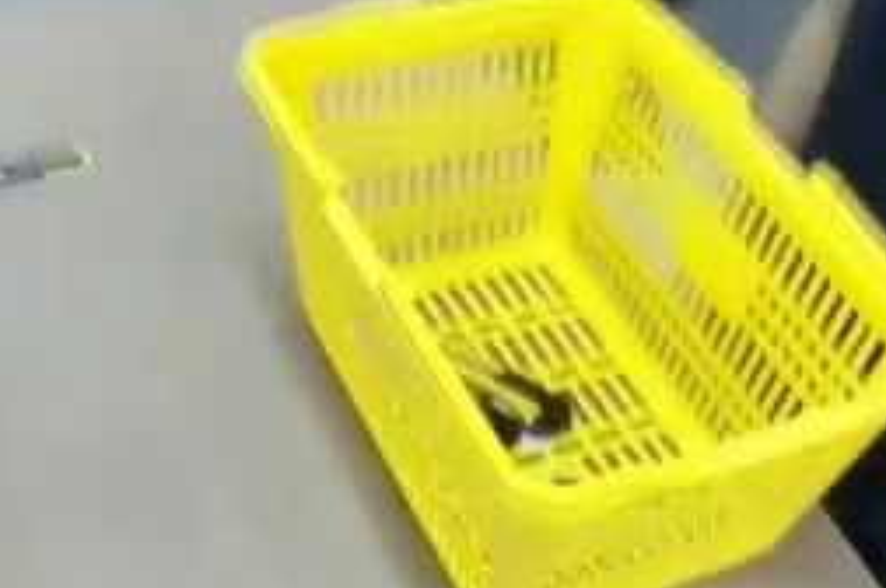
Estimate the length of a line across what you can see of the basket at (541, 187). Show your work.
True span ≈ 27.5 cm
Edge pixels: (347, 383), (777, 147)
Span in pixels = √((777 − 347)² + (383 − 147)²) = 491 px
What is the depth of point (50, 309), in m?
0.807
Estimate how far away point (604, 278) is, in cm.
82.6
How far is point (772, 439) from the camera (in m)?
0.538
